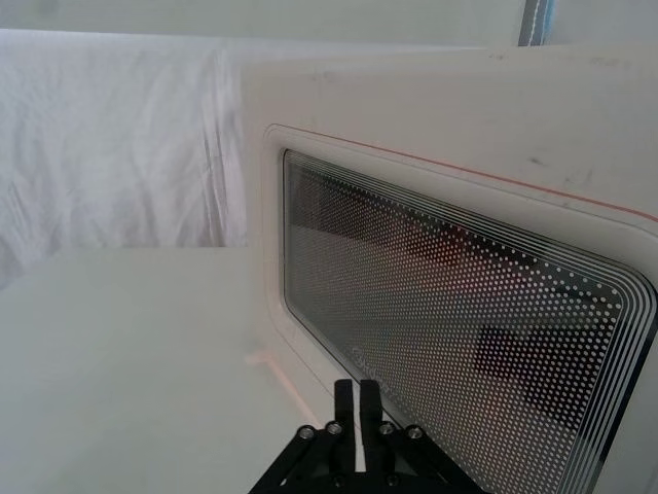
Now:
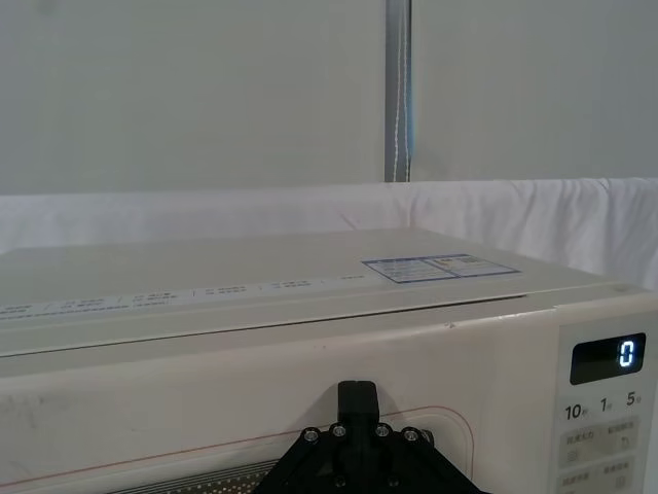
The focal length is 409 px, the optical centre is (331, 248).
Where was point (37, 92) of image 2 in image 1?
out of view
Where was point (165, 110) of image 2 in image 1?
out of view
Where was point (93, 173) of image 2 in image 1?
[274, 37]
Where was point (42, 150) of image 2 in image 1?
[239, 15]
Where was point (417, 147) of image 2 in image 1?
[553, 28]
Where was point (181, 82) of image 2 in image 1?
out of view
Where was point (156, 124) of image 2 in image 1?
out of view
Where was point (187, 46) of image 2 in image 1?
out of view
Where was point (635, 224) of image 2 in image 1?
out of view
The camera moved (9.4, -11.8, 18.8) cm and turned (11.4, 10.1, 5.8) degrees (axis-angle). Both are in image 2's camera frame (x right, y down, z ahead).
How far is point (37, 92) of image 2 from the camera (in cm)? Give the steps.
Match in image 1: out of view, so can't triangulate
Estimated depth: about 63.2 cm
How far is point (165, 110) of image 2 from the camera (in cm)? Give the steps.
Match in image 1: out of view, so can't triangulate
Estimated depth: about 68.0 cm
